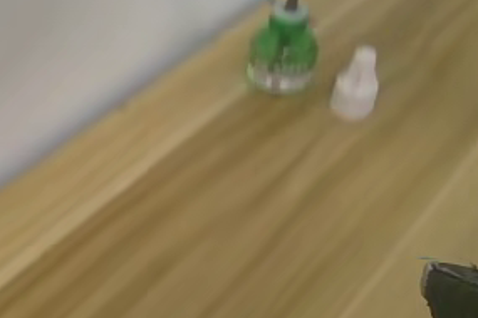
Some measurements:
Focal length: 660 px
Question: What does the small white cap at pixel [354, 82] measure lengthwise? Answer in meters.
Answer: 0.048 m

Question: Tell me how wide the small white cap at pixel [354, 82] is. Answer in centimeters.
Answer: 2.7 cm

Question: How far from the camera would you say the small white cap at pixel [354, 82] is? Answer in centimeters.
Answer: 40.6 cm

